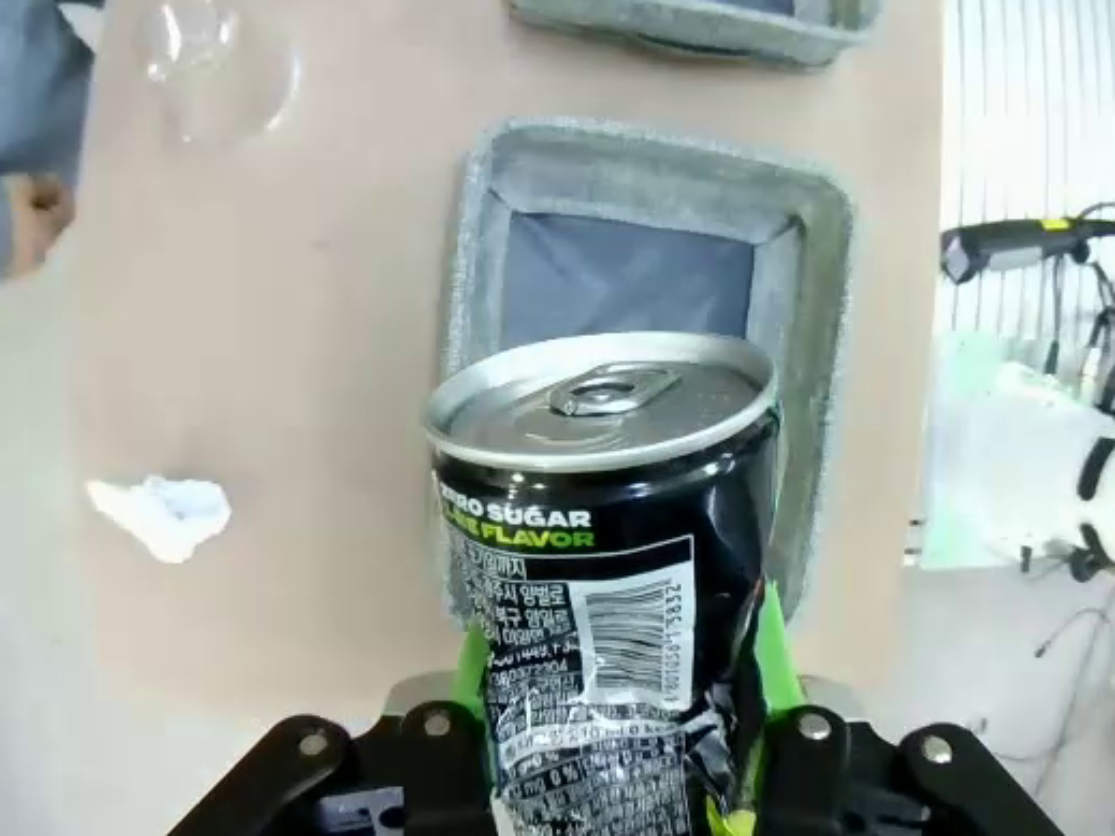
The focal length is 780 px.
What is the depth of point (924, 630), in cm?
163.4
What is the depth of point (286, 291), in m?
0.446
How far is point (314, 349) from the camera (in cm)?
45.6
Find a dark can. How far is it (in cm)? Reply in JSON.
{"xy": [609, 467], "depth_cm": 9.7}
